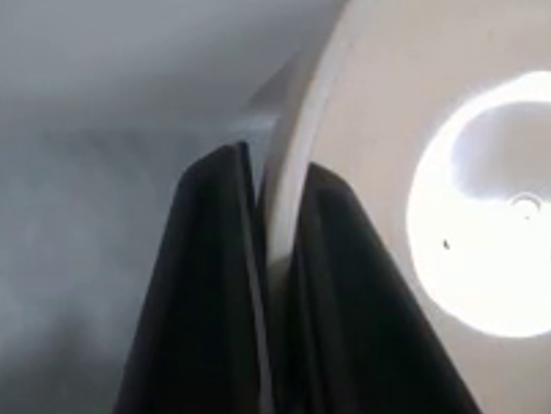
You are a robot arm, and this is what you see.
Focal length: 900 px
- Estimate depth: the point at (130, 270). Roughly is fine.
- 0.83 metres
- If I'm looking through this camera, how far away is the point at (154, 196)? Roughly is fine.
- 0.85 metres
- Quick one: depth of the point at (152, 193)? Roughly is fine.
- 0.85 metres
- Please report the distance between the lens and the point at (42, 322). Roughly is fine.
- 0.80 metres
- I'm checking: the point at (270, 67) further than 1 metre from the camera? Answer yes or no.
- No
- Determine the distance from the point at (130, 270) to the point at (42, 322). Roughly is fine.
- 0.09 metres
